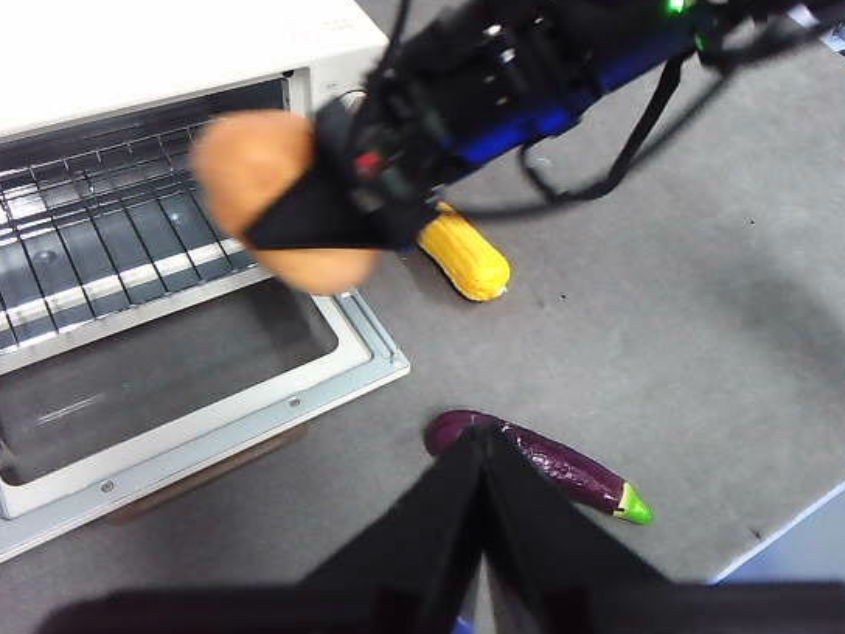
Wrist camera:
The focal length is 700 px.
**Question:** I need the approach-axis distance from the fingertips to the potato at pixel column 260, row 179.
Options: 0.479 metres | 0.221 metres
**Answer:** 0.221 metres

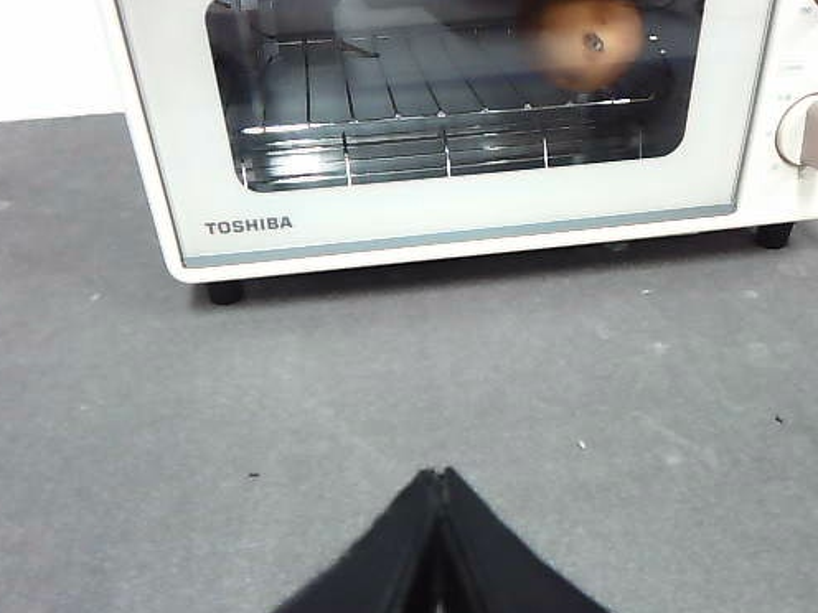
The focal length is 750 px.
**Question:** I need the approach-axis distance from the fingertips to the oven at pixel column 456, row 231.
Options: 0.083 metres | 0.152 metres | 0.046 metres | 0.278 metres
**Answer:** 0.278 metres

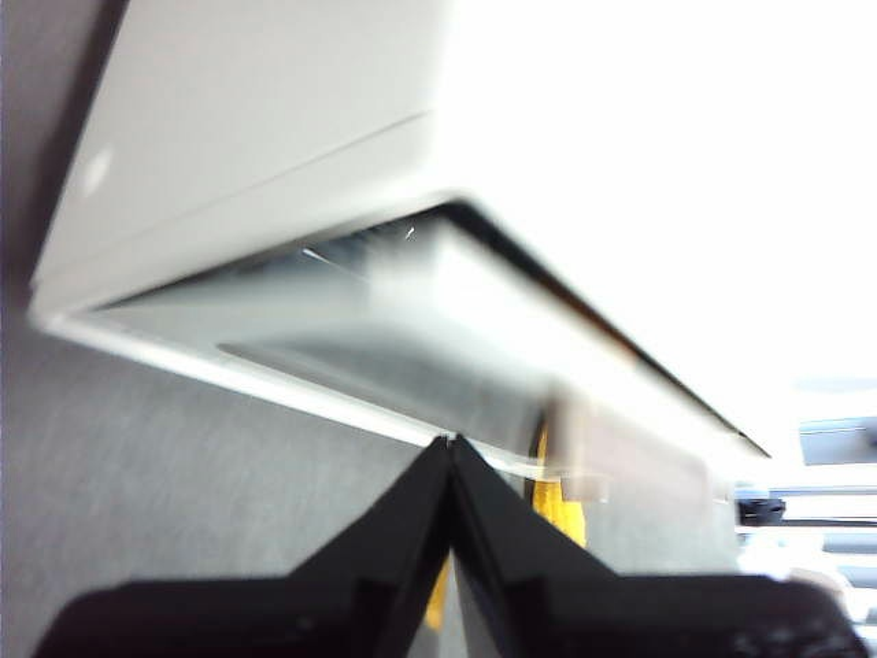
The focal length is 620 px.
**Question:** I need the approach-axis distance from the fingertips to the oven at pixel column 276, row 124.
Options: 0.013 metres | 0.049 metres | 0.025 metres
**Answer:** 0.049 metres

